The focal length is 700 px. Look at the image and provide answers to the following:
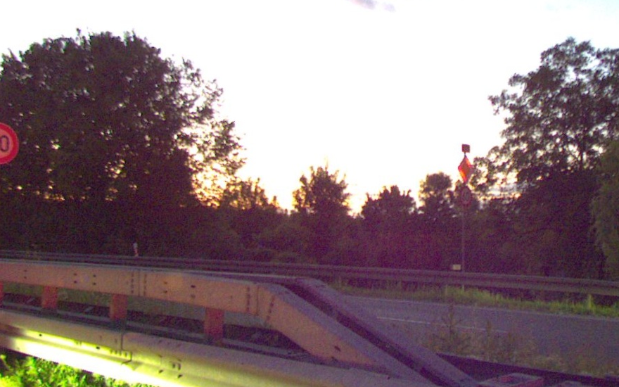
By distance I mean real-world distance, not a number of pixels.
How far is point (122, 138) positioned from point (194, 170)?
242 inches

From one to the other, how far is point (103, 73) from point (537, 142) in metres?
21.4

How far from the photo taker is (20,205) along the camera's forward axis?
162 feet

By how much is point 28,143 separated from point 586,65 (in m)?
28.8

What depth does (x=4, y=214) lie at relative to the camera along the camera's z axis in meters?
46.2

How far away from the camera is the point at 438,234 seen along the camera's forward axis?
131ft

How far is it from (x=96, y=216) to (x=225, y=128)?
949cm

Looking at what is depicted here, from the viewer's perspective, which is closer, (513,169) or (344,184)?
(513,169)

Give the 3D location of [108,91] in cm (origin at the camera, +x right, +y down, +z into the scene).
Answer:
(-950, -471, 3501)

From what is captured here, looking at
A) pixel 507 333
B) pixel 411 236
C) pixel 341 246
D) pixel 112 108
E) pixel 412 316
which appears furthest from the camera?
pixel 341 246

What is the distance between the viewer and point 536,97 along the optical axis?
32.3 meters

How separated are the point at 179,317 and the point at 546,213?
27010mm

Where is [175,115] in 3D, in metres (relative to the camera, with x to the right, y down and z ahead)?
(-6.42, -3.66, 35.11)

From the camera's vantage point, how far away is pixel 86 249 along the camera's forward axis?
132 feet

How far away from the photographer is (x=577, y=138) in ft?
105

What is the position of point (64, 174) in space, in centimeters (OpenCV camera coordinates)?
(-1128, -81, 3404)

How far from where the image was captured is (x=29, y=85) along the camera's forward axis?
132 ft

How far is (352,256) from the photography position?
38.2 meters

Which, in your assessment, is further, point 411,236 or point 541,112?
point 411,236

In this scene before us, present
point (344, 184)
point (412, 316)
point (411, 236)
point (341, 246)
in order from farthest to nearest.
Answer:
point (341, 246) > point (344, 184) > point (411, 236) > point (412, 316)

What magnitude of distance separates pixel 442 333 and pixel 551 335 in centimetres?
178

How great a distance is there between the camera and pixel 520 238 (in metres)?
36.7
